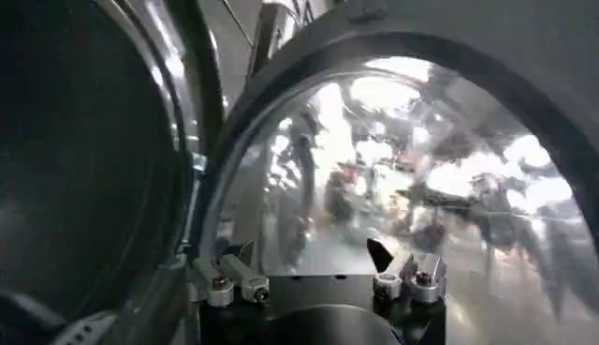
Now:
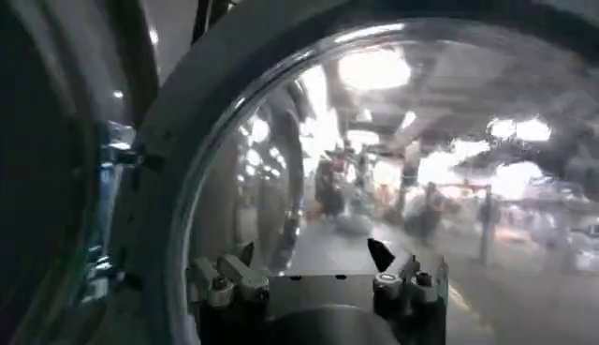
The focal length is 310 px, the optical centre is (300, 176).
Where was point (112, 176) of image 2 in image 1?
[193, 188]
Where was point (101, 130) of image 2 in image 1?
[189, 159]
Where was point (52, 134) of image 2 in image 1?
[164, 161]
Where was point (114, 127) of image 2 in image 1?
[196, 156]
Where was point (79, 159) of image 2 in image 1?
[176, 177]
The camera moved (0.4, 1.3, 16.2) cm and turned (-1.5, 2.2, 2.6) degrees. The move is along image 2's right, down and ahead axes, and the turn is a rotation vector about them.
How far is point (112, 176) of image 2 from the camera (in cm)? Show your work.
Match in image 1: (193, 188)
Lens distortion: small
Without the rotation = (193, 188) rotated by (1.5, -2.2, -2.6) degrees = (180, 185)
Disparity in x = 180 - 112 = 68 px
Pixels from centre = 180 - 300 = -120 px
Depth = (focal length * move right - pixels from centre * move ahead) / disparity = (310 * 0.4 - (-120) * 16.2) / 68 = (124 - (-1944)) / 68 = 2068 / 68 = 30.4 cm
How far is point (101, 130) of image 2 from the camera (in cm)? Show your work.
Match in image 1: (189, 159)
Lens distortion: small
Without the rotation = (189, 159) rotated by (1.5, -2.2, -2.6) degrees = (174, 156)
Disparity in x = 174 - 101 = 73 px
Pixels from centre = 174 - 300 = -126 px
Depth = (focal length * move right - pixels from centre * move ahead) / disparity = (310 * 0.4 - (-126) * 16.2) / 73 = (124 - (-2041.2)) / 73 = 2165.2 / 73 = 29.7 cm
